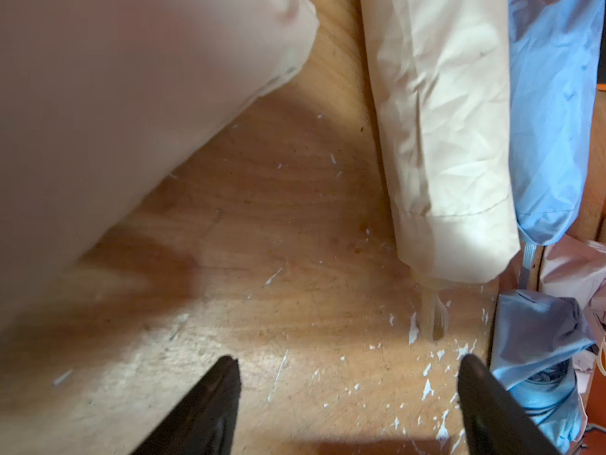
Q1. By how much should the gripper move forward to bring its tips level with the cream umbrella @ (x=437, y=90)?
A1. ~2.1 in

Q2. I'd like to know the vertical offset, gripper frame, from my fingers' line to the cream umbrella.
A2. 2.7 in up

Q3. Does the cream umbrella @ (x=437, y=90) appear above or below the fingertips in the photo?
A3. above

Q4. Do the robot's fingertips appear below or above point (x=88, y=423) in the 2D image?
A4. above

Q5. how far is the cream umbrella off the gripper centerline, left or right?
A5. 1.2 in right

